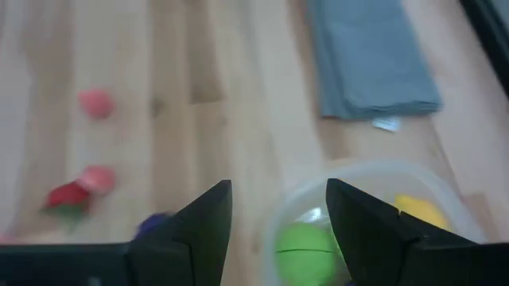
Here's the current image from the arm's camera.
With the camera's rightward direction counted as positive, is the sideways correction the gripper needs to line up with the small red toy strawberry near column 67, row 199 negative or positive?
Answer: negative
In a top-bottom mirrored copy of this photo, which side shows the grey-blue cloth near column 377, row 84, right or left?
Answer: right
